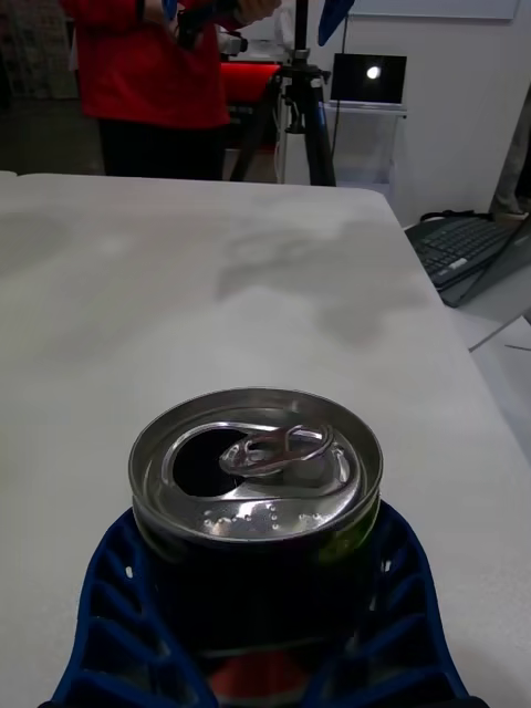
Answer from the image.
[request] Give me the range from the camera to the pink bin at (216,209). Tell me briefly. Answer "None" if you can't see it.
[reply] None
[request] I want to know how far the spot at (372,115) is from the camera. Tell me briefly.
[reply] Seen from the camera, the spot at (372,115) lies at a depth of 84 in.
